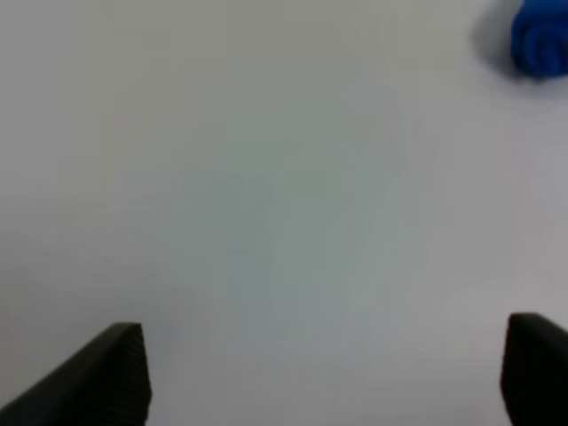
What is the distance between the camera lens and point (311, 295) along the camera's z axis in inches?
14.15

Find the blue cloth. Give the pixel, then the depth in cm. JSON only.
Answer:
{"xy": [540, 40], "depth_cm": 39.7}

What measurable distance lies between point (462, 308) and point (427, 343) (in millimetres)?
34

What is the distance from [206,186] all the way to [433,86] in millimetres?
196

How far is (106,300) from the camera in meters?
0.357

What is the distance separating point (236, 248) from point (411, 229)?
123mm

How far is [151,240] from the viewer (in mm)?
373

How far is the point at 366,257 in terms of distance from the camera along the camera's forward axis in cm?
37.0

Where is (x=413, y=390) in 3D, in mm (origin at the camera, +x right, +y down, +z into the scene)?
(77, 109, 338)

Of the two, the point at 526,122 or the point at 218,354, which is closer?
the point at 218,354

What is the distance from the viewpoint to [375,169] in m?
0.397

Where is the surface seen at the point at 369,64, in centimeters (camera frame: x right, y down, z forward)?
(6.5, -12.2, 43.5)

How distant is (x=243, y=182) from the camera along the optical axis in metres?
0.390

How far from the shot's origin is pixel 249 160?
398 mm

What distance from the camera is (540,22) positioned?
0.393 m

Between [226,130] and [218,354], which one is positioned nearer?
[218,354]

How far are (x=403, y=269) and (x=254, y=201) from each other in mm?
114
